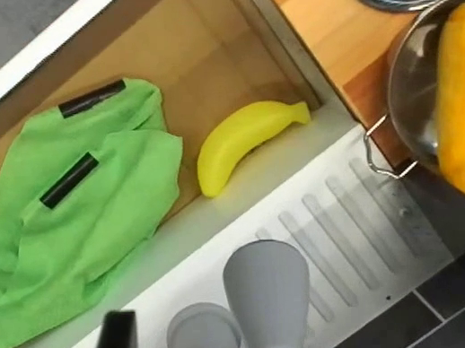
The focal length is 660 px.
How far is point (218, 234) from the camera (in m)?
0.432
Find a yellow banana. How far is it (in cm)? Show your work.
Location: (257, 122)
Opposite edges: (197, 175), (286, 104)
Span in pixels = √((286 − 197)² + (175 − 104)²) = 114 px
Physical span ≈ 8.3 cm
Depth = focal length × physical span ÷ span in pixels = 660 × 8.3 ÷ 114 = 48.1 cm
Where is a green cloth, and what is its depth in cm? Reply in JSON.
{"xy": [41, 256], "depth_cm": 49.9}
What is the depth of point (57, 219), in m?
0.488
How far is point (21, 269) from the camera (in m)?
0.503
